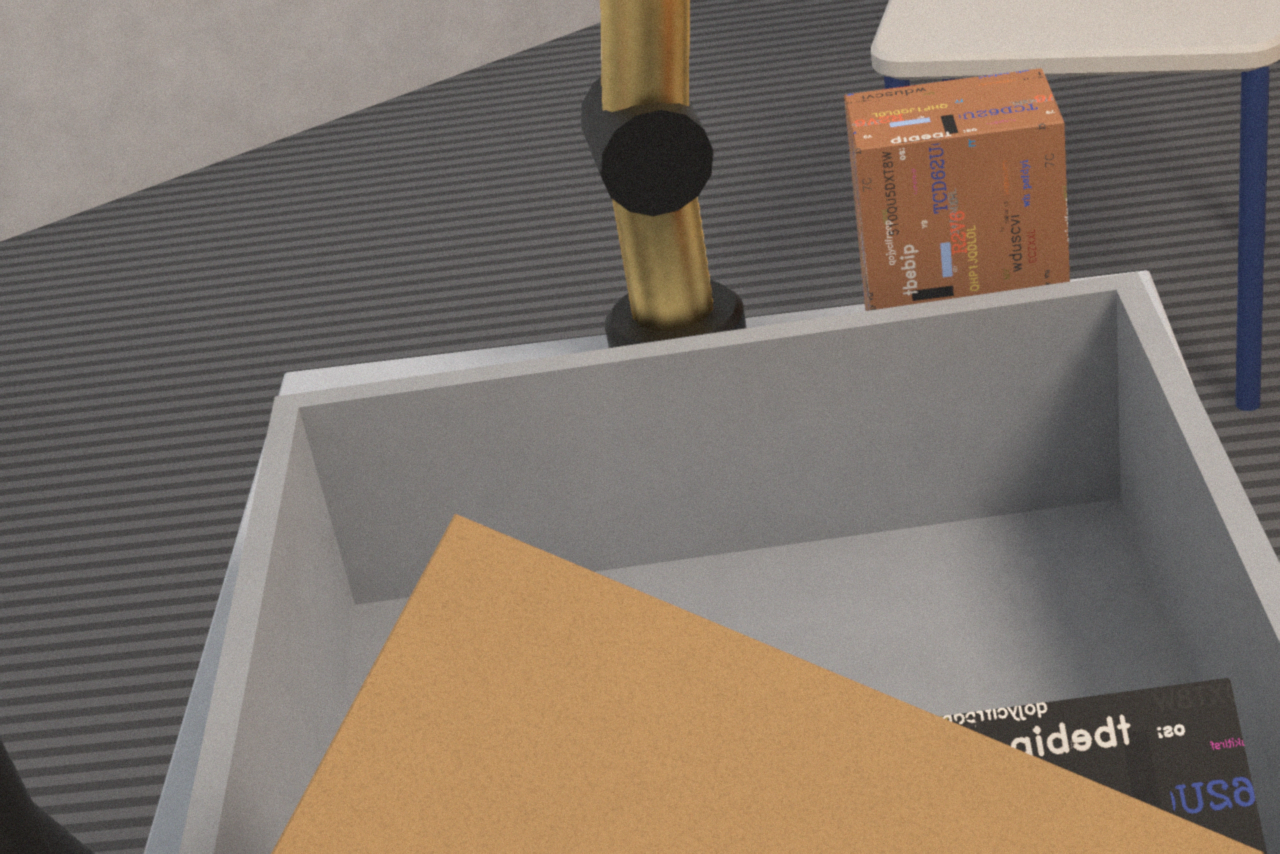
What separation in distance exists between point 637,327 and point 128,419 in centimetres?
175.2

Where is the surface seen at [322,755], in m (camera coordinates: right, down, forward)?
(-0.138, 0.142, 0.889)

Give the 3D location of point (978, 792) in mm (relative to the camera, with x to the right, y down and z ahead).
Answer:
(97, 105, 588)

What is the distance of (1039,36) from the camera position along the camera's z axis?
222.2cm

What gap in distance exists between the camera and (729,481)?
971 millimetres

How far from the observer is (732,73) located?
3368 mm

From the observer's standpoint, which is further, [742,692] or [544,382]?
[544,382]

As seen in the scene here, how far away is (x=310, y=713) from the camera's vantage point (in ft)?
2.88

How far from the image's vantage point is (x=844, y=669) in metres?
0.91

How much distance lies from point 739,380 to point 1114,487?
0.19 m

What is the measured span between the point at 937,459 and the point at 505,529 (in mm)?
208

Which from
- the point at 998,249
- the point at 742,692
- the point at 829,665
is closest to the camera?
the point at 742,692

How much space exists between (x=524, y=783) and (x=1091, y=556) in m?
0.46

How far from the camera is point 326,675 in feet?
3.01

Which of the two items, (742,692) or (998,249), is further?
(998,249)

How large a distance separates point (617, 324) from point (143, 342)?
1.91 m

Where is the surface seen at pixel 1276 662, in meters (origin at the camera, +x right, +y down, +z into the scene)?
(0.225, 0.083, 0.723)

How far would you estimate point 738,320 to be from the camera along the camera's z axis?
1119 millimetres

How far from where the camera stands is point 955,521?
98.9 centimetres

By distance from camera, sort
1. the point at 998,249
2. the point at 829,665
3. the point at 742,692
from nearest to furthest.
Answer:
the point at 742,692
the point at 829,665
the point at 998,249

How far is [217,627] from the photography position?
3.315 feet

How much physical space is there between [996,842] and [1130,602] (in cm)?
36.6
